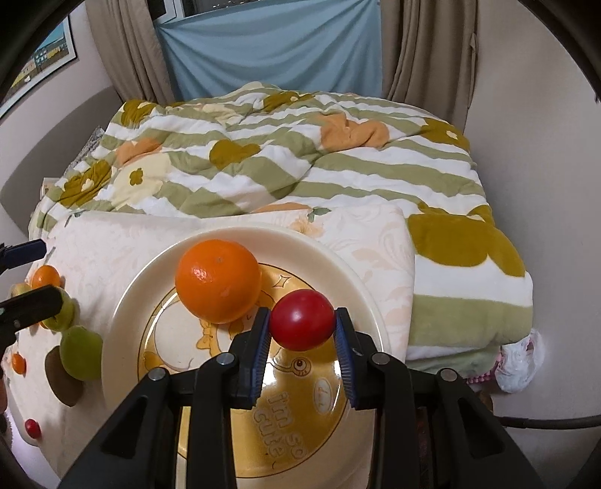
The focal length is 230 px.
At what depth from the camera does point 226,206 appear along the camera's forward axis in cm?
44.6

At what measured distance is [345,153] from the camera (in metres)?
0.585

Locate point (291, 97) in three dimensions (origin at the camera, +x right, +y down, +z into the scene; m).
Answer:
(-0.042, -0.701, 0.836)

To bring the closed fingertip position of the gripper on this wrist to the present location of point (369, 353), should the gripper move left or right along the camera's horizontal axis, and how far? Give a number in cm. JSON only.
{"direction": "right", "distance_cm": 2.5}

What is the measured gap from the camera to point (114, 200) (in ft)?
1.927

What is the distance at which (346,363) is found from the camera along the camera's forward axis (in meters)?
0.080

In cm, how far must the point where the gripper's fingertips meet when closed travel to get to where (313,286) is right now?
3.6

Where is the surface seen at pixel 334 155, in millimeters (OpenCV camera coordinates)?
(92, -277, 584)

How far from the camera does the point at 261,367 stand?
82 millimetres

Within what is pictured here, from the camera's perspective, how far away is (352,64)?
898 mm

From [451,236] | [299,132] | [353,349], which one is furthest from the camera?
[299,132]

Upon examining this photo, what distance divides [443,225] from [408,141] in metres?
0.410

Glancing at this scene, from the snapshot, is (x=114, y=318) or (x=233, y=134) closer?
(x=114, y=318)

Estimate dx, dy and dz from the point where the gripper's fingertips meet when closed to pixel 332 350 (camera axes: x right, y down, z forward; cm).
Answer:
(1.9, 2.3, 1.0)

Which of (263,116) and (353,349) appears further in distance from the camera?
(263,116)

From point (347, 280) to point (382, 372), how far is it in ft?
0.243

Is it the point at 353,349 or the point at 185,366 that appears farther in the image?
the point at 185,366

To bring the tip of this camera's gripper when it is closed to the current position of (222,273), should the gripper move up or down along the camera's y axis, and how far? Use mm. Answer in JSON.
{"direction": "up", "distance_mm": 27}

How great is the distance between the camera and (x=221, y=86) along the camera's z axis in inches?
43.41

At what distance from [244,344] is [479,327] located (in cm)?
32.6

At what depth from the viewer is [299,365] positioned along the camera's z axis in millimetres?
137

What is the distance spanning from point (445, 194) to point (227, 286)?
541mm

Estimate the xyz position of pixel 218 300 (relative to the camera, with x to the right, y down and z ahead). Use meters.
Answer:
(-0.049, 0.025, 0.128)

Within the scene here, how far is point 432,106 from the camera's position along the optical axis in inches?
33.54

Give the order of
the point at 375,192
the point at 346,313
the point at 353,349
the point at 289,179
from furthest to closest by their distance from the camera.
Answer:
the point at 289,179 > the point at 375,192 > the point at 346,313 > the point at 353,349

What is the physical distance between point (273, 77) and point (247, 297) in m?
1.404

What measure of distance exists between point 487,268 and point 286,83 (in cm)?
135.6
